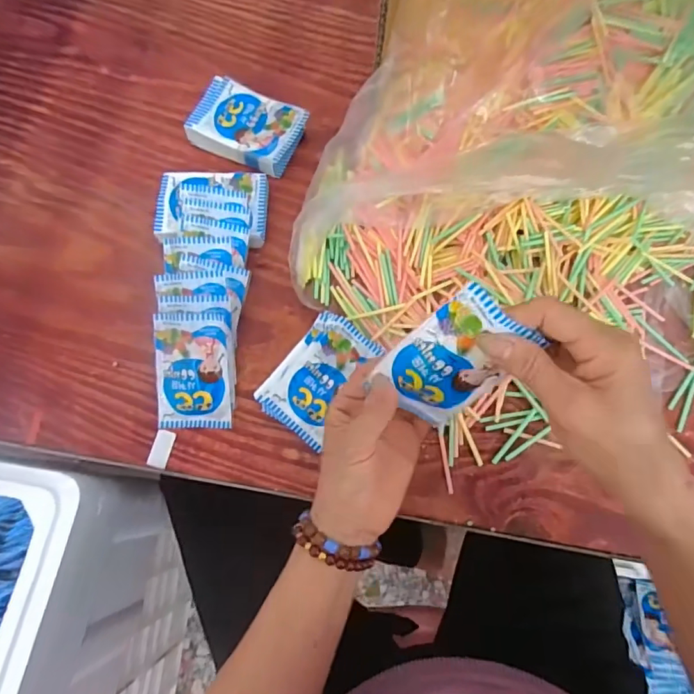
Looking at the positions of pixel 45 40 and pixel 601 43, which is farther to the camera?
pixel 45 40

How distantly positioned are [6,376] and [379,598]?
78.7 cm

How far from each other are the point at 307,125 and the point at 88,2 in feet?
1.051

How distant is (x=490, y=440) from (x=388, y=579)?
661 mm

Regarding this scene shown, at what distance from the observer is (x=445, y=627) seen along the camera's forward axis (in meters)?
0.536

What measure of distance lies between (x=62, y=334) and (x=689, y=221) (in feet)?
1.986

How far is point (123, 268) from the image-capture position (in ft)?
1.589

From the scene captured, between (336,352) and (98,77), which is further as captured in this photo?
(98,77)

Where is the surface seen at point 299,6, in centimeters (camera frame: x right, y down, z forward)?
(-5.6, -40.2, 56.8)

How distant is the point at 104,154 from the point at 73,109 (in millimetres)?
77

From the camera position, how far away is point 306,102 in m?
0.530

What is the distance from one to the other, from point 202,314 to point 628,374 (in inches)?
12.95

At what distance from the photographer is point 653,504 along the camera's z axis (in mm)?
239

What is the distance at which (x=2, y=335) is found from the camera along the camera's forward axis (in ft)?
1.519

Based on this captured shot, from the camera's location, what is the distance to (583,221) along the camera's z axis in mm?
457

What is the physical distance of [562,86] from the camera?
1.449 ft

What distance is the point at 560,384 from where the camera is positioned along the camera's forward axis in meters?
0.254

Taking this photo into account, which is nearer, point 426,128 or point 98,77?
point 426,128

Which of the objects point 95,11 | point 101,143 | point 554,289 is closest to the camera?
point 554,289

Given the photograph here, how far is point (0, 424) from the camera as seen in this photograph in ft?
1.434

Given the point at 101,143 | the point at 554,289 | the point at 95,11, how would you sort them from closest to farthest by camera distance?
1. the point at 554,289
2. the point at 101,143
3. the point at 95,11

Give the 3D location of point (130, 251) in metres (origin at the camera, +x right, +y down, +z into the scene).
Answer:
(-0.218, -0.097, 0.486)

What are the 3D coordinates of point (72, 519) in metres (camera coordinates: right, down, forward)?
(-0.230, 0.145, 0.403)
